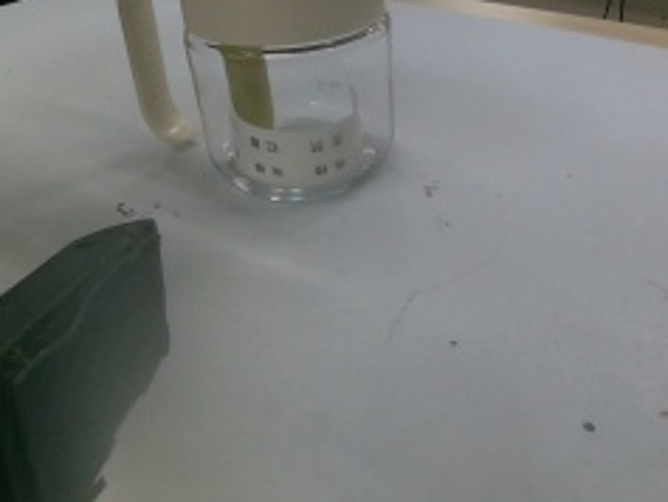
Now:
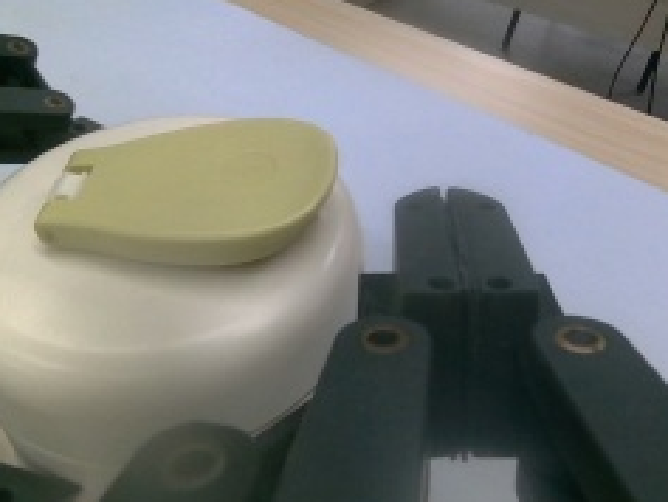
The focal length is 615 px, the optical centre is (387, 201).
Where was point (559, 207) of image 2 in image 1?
[523, 48]
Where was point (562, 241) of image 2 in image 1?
[527, 62]
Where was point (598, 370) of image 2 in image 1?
on the gripper
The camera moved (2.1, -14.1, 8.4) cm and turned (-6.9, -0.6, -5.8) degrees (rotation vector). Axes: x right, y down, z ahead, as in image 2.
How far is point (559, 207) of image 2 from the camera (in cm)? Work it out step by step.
In image 1: (523, 48)
Lens distortion: small
With the camera's turn undone = (523, 48) rotated by (6.9, 0.6, 5.8) degrees = (554, -18)
Shift in y = -18 - 207 = -225 px
Pixels from centre = -18 - 201 = -219 px
Depth = (focal length * move down - pixels from centre * move ahead) / shift = (615 * (-14.1) - (-219) * 8.4) / (-225) = (-8671.5 - (-1839.6)) / (-225) = -6831.9 / (-225) = 30.4 cm
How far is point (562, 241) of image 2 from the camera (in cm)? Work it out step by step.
In image 1: (527, 62)
Lens distortion: small
With the camera's turn undone = (527, 62) rotated by (6.9, 0.6, 5.8) degrees = (556, -3)
Shift in y = -3 - 241 = -244 px
Pixels from centre = -3 - 201 = -204 px
Depth = (focal length * move down - pixels from centre * move ahead) / shift = (615 * (-14.1) - (-204) * 8.4) / (-244) = (-8671.5 - (-1713.6)) / (-244) = -6957.9 / (-244) = 28.5 cm
